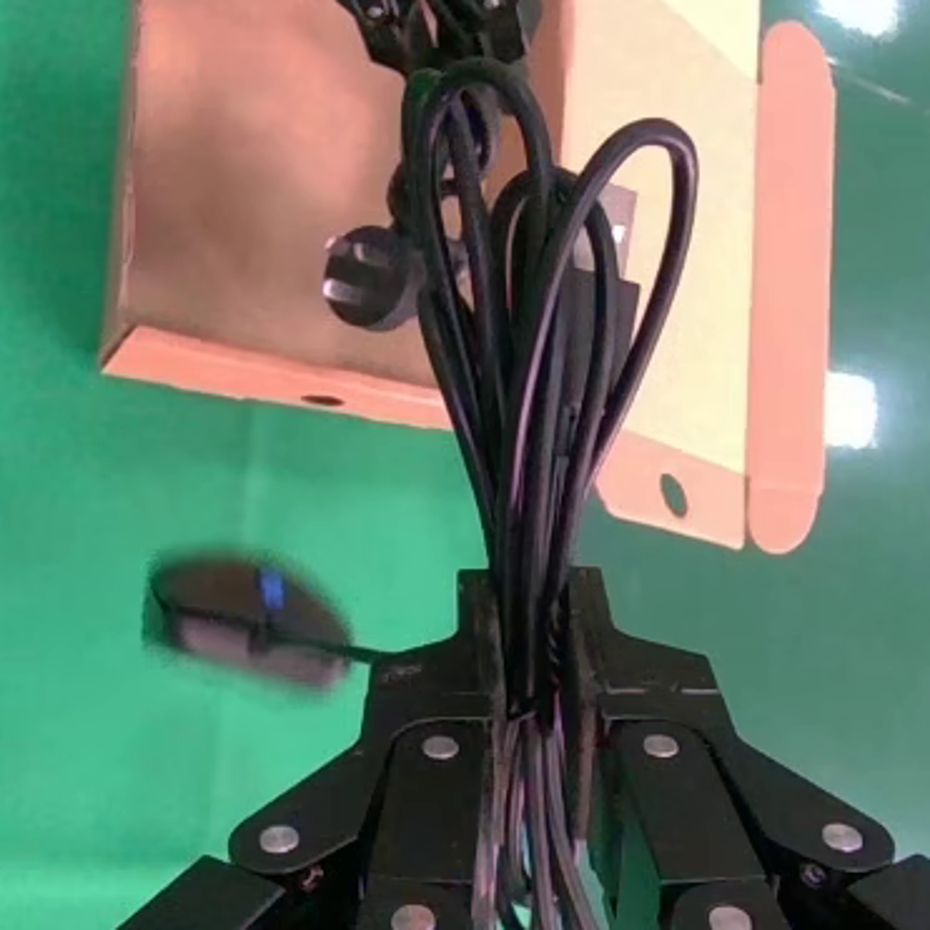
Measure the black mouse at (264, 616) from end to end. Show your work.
True size ≈ 8.8 cm
Edge pixels: (151, 585), (349, 641)
Apparent size = √((349 - 151)² + (641 - 585)²) = 206 px
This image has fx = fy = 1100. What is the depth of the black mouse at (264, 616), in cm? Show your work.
Depth = focal length · true size / apparent size = 1100 · 8.8 / 206 = 47.0 cm
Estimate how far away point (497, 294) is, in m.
0.14
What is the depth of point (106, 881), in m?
0.44
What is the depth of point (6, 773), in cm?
41.8
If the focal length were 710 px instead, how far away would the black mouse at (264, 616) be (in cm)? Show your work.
Depth = focal length · true size / apparent size = 710 · 8.8 / 206 = 30.3 cm
